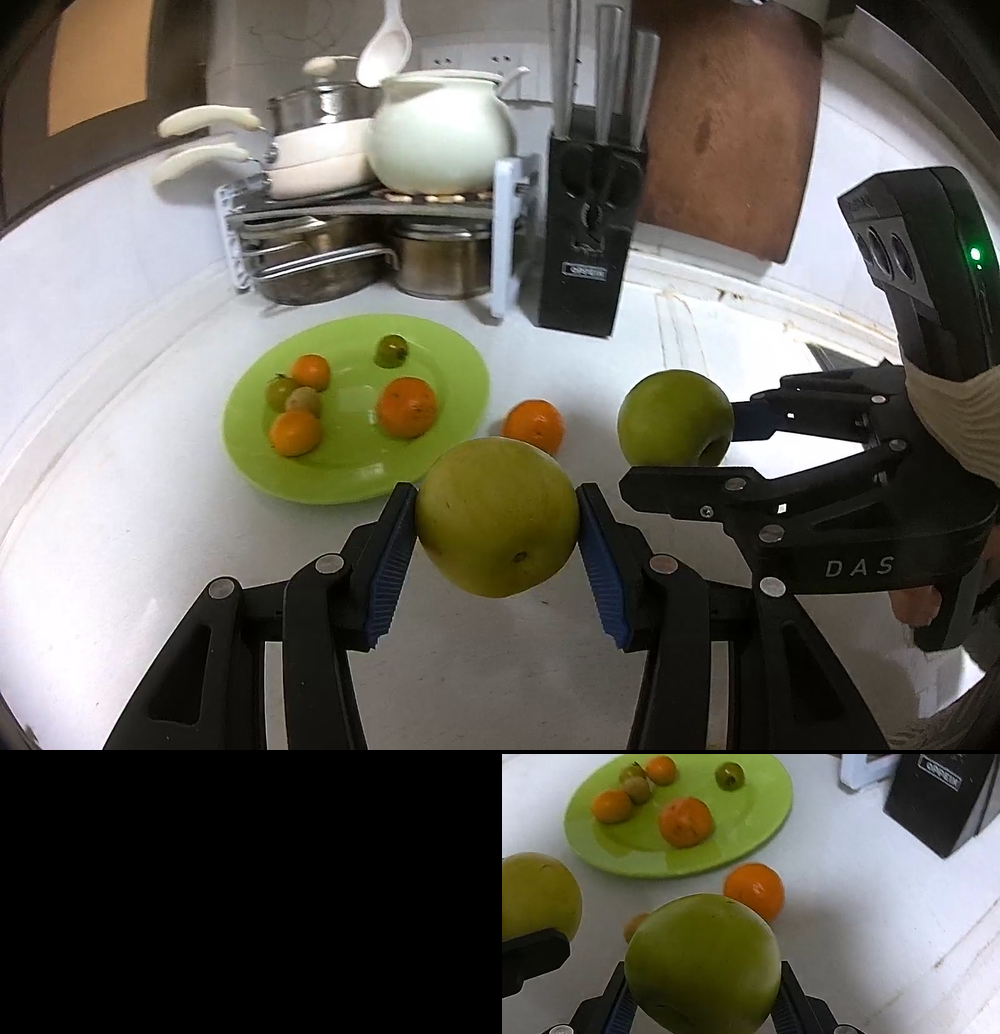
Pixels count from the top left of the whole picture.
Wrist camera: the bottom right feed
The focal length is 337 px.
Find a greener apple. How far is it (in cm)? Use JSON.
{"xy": [704, 970], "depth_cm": 8.5}
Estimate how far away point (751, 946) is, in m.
0.089
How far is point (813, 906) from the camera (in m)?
0.230
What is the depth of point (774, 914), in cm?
20.9
